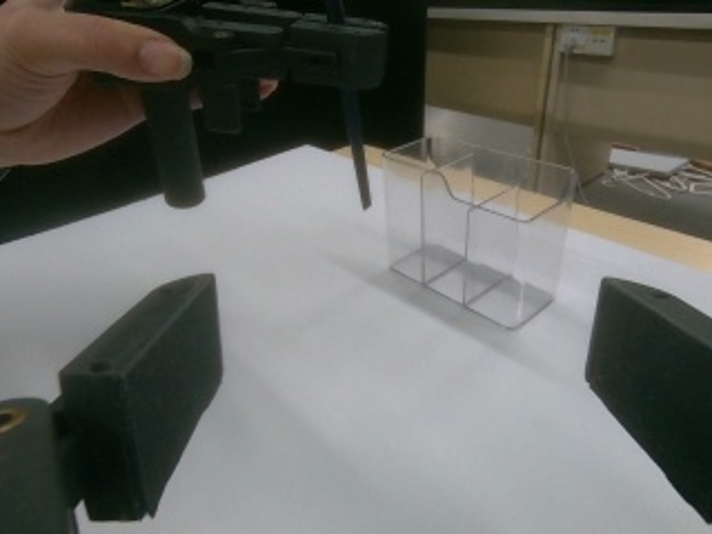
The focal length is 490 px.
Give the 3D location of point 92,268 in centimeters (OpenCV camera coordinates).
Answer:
(-24.6, 0.1, 45.1)

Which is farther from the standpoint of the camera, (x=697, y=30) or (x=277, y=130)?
(x=697, y=30)

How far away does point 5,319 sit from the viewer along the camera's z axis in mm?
391

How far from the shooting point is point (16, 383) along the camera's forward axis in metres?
0.327

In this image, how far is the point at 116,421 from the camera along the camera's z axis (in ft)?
0.214

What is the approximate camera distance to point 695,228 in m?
1.658

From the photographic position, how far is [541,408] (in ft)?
0.907

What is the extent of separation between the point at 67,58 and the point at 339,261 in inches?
10.68

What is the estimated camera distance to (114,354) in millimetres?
68

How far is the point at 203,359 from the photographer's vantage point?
0.090m

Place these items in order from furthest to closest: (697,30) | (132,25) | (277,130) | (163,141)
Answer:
1. (697,30)
2. (277,130)
3. (163,141)
4. (132,25)

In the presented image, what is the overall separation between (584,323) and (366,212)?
9.76 inches

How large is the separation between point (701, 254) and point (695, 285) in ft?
0.324

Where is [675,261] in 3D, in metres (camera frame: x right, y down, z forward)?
(0.288, -0.005, 0.431)

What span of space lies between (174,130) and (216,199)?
31.6cm

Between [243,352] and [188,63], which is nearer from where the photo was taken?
[188,63]

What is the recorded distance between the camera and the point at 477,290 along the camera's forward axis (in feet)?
1.130

